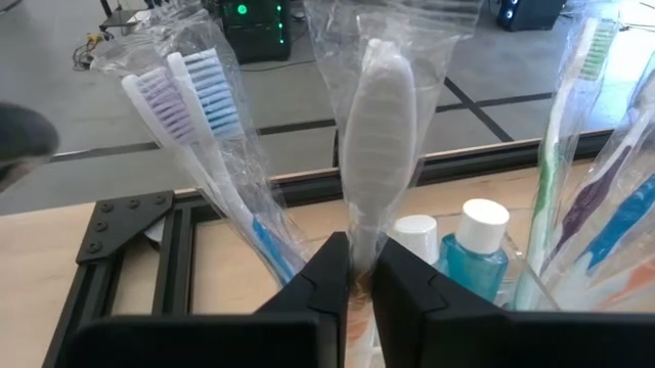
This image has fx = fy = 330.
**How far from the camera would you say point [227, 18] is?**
Roughly 251.0 cm.

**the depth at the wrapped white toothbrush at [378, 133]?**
Roughly 7.6 cm.

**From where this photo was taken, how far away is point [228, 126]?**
Roughly 12.9 cm.

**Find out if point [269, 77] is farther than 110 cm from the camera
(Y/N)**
Y.

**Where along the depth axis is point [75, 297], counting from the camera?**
Roughly 21.4 cm.

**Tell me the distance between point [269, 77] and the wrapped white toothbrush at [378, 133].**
Roughly 263.4 cm.

